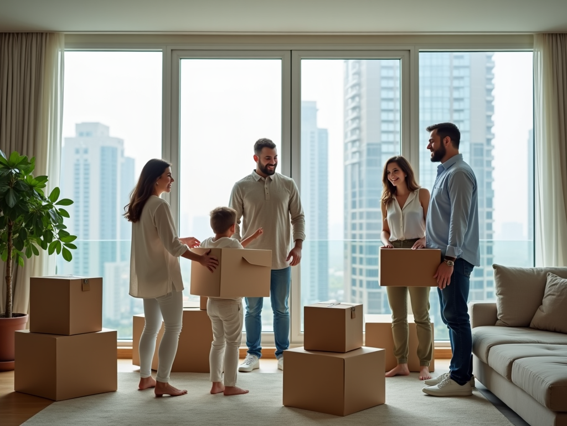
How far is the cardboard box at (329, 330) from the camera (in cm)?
285.2
